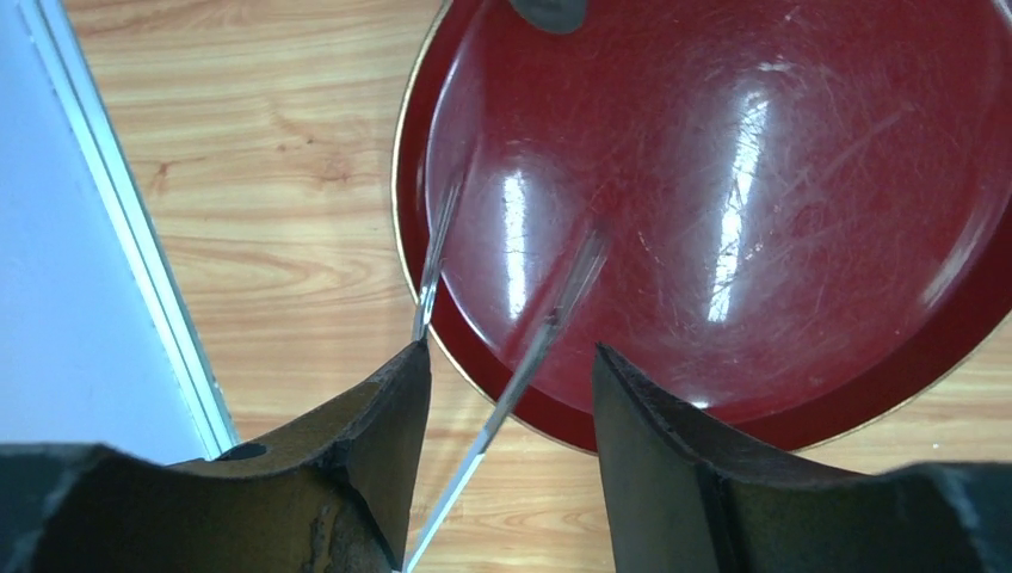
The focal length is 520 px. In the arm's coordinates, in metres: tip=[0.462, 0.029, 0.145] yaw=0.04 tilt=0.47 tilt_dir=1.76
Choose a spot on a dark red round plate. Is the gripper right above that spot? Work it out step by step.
Dark red round plate: at (778, 134)
Spot straight below the gripper: (529, 222)
Gap right in the image ≈ 0.114 m
Gap up in the image ≈ 0.047 m
Image right, in the arm's axes = (cos(yaw), sin(yaw)) = (cos(0.04), sin(0.04)) = (0.999, 0.040)
Image up, in the arm's axes = (-sin(yaw), cos(yaw)) = (-0.040, 0.999)
Move = gap right * image right + gap up * image up = 0.114 * (0.999, 0.040) + 0.047 * (-0.040, 0.999) = (0.112, 0.052) m
Target = tip + move = (0.462, 0.029) + (0.112, 0.052) = (0.574, 0.081) m
Length of the move = sqrt(0.112^2 + 0.052^2) = 0.123 m
Lined up (within 0.02 m)? 0.123 >= 0.02, so no
